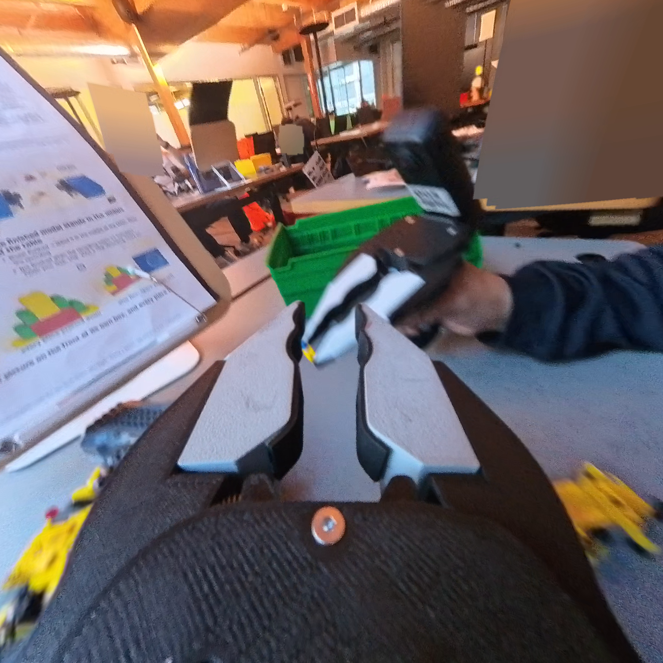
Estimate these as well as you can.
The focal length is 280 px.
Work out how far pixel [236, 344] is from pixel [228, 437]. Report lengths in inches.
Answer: 14.4 in.
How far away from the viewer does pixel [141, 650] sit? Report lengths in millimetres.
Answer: 38 mm.
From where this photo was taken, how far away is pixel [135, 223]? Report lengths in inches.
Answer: 13.1 in.
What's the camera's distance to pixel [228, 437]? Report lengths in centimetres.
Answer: 6.9 cm.
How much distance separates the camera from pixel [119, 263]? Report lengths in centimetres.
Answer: 31.5 cm.
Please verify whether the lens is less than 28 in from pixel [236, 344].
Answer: Yes.
